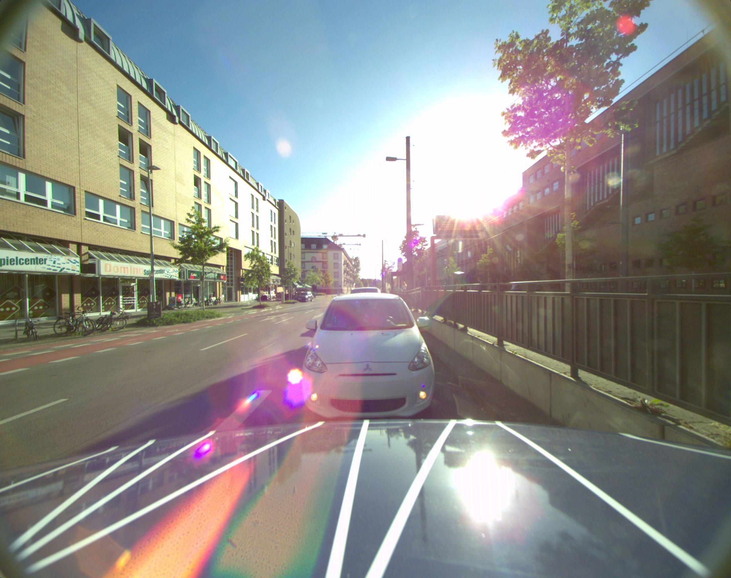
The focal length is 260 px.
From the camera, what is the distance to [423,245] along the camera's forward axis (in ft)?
59.1

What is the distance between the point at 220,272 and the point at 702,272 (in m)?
44.8

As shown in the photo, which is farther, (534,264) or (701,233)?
(534,264)

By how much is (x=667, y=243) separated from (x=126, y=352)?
34.0m

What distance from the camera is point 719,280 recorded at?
19770 mm

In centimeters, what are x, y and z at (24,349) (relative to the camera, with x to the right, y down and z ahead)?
(-1199, 201, 900)

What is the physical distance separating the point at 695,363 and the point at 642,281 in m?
34.5

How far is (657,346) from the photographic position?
5.76ft

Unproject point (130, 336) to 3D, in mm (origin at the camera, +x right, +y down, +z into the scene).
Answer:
(-10337, 1948, 11223)

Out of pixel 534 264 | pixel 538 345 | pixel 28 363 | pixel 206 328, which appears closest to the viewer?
pixel 538 345

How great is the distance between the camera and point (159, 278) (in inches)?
820

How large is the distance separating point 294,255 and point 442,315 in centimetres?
5595

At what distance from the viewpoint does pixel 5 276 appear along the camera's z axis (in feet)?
42.8

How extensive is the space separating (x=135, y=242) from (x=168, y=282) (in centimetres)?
494

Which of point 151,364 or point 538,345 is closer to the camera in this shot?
point 538,345

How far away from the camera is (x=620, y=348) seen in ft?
6.68

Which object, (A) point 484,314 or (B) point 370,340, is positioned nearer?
(B) point 370,340

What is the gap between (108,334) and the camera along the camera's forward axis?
11.8m

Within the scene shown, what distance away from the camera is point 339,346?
333 centimetres

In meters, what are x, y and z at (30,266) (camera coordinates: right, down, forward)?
(-16.88, -1.28, 12.89)

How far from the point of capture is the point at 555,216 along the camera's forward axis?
38.5 meters

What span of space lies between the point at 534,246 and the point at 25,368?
173ft

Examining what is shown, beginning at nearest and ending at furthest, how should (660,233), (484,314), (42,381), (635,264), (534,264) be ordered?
(484,314)
(42,381)
(660,233)
(635,264)
(534,264)
